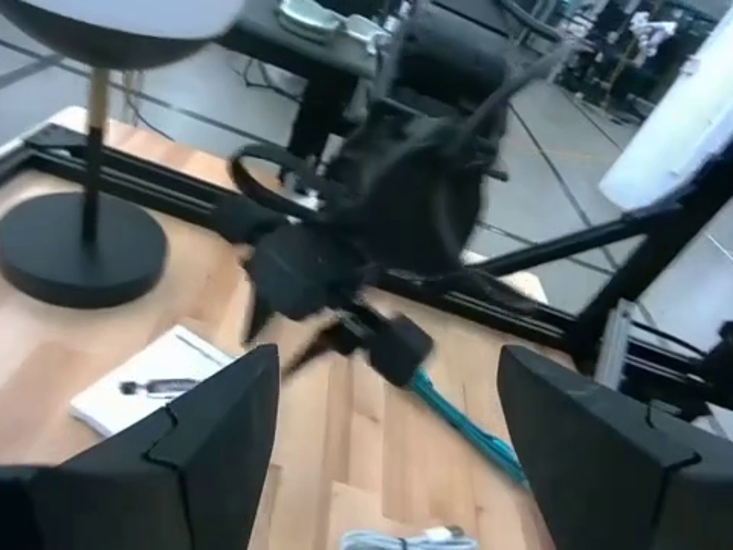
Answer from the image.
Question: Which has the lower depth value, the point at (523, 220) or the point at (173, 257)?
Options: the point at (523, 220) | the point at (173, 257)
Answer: the point at (173, 257)

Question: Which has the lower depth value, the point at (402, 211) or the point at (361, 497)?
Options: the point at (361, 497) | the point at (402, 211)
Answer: the point at (402, 211)

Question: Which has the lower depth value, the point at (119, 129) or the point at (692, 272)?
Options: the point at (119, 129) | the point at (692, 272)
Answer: the point at (119, 129)

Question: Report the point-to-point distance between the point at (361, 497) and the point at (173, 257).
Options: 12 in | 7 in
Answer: 12 in

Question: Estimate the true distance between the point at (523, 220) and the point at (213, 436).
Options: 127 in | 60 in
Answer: 127 in

